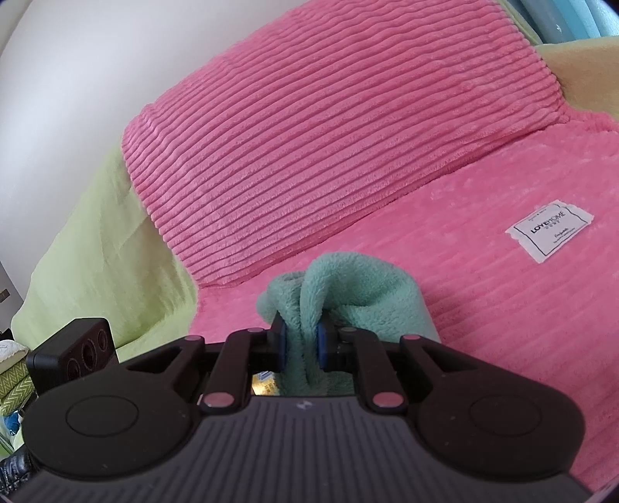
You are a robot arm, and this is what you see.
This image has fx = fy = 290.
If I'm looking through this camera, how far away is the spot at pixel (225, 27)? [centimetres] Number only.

47.7

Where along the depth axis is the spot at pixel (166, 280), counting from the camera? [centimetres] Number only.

62.3

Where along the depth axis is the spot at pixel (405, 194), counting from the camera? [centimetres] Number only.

41.6

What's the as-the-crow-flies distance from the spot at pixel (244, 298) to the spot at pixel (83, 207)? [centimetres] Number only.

50.9

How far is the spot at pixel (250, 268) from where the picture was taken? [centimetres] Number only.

50.8

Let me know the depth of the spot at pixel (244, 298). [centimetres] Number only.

49.7

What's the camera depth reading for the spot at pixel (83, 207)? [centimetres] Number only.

56.5

